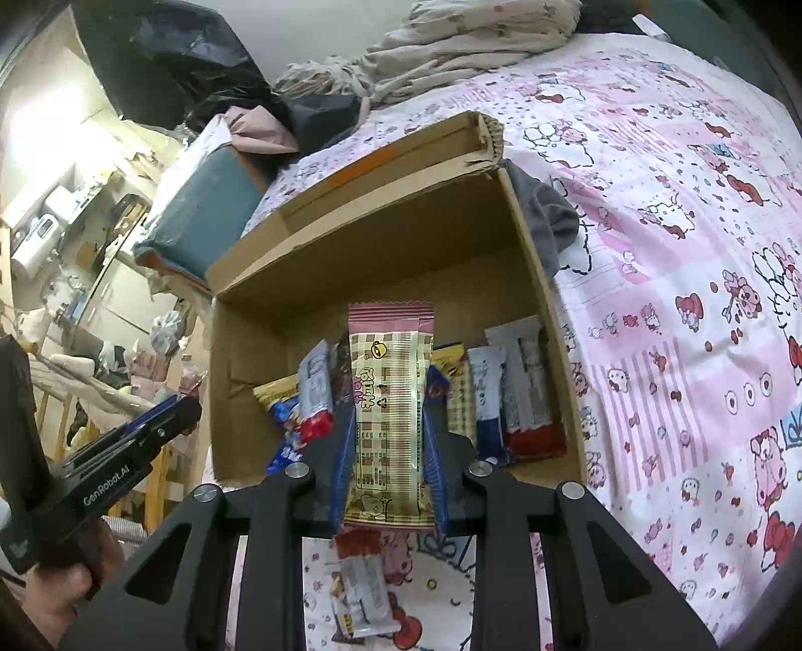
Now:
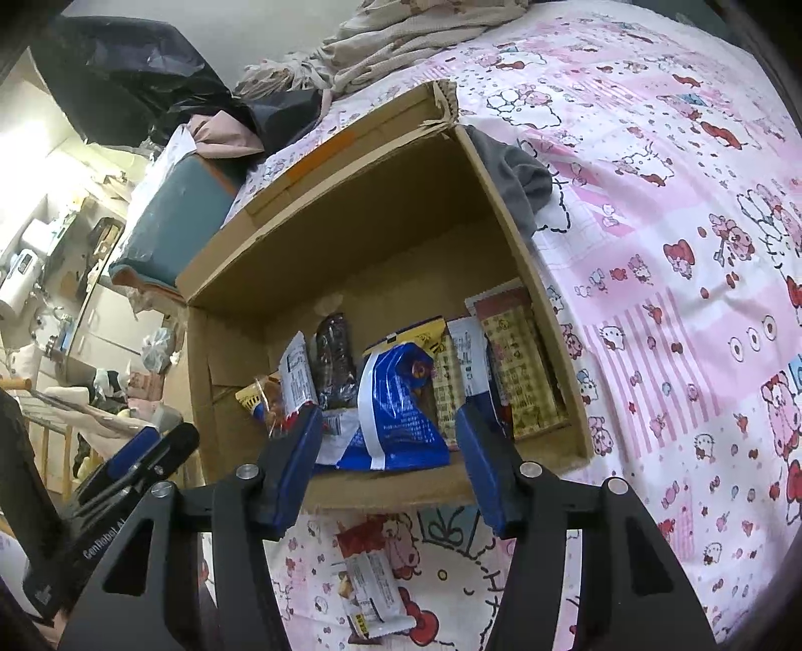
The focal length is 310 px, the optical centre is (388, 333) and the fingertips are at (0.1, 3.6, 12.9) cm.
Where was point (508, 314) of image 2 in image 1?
[523, 347]
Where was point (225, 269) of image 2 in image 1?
[258, 271]
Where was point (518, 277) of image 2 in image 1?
[537, 314]
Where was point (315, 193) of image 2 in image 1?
[356, 210]
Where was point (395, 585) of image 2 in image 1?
[385, 589]
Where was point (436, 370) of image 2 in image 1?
[452, 393]
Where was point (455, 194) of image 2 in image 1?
[489, 228]
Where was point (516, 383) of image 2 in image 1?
[524, 413]
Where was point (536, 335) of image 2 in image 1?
[547, 370]
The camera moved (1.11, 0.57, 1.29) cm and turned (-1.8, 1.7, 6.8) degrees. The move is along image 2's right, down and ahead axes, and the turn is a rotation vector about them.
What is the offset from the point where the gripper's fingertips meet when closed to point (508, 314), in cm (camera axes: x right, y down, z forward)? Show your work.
In image 1: (523, 347)
Lens distortion: small
With the camera's turn undone = (523, 347) rotated by (1.8, -1.7, -6.8) degrees = (512, 322)
Disparity in y = 322 - 314 = 8 px, too small to triangulate
Depth ≈ 18.8 cm
Right of the camera ≈ 7.7 cm
Down from the camera ≈ -1.2 cm
Offset = (right, down, depth) - fingertips = (7.7, -1.2, 18.8) - (0.1, 3.6, 12.9) = (7.6, -4.8, 5.9) cm
If I closed now, would that point be between the fingertips? no
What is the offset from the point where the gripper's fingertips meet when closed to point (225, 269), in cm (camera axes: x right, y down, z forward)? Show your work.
In image 1: (258, 271)
Lens distortion: too large to triangulate
Depth ≈ 22.4 cm
Right of the camera ≈ -13.3 cm
Down from the camera ≈ -5.2 cm
Offset = (right, down, depth) - fingertips = (-13.3, -5.2, 22.4) - (0.1, 3.6, 12.9) = (-13.4, -8.8, 9.5) cm
If I closed now, would that point be between the fingertips? no
